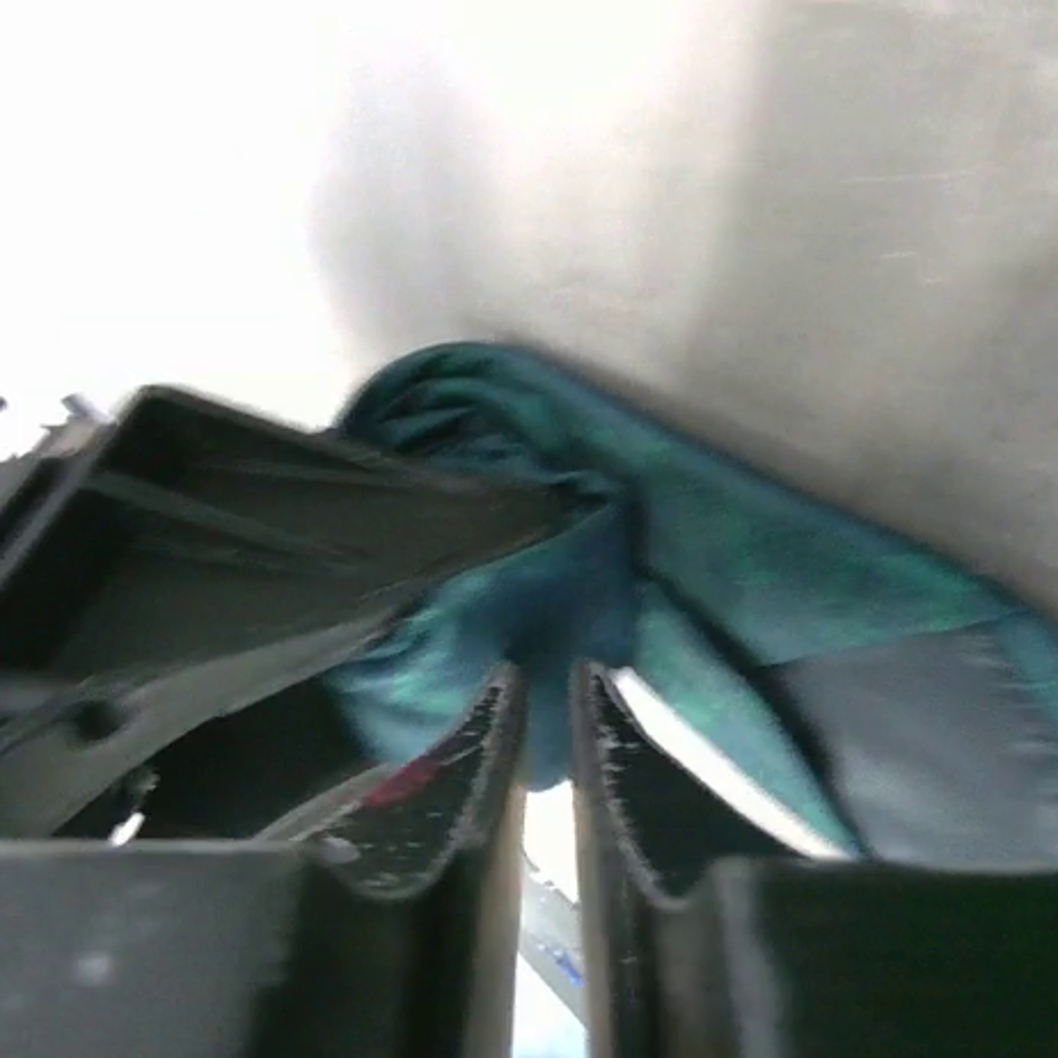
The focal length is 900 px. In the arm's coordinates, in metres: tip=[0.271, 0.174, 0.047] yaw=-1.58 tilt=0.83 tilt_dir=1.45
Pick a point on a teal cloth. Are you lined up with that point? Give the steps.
Teal cloth: at (692, 571)
Going straight down, the gripper lands at: (669, 588)
Gap right in the picture ≈ 0.003 m
Gap up in the picture ≈ 0.007 m
Picture right, in the arm's axes = (cos(yaw), sin(yaw)) = (cos(-1.58), sin(-1.58)) = (-0.009, -1.000)
Picture up, in the arm's axes = (-sin(yaw), cos(yaw)) = (1.000, -0.009)
Move = gap right × picture right + gap up × picture up = 0.003 × (-0.009, -1.000) + 0.007 × (1.000, -0.009) = (0.007, -0.003) m
Goal = tip + move = (0.271, 0.174) + (0.007, -0.003) = (0.278, 0.171) m
Length of the move = √(0.007² + (-0.003)²) = 0.008 m
Lined up (within 0.02 m)? 0.008 < 0.02, so yes
